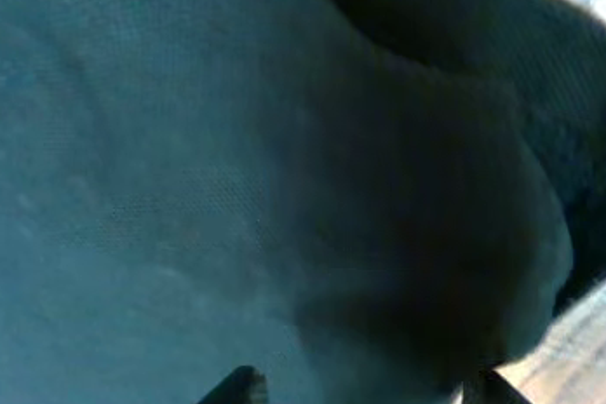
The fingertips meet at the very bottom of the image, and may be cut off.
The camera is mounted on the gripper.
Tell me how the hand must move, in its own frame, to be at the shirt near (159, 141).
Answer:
Left: 3.4 centimetres, up: 4.0 centimetres, forward: 1.7 centimetres
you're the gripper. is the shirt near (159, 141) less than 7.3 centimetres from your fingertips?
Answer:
Yes
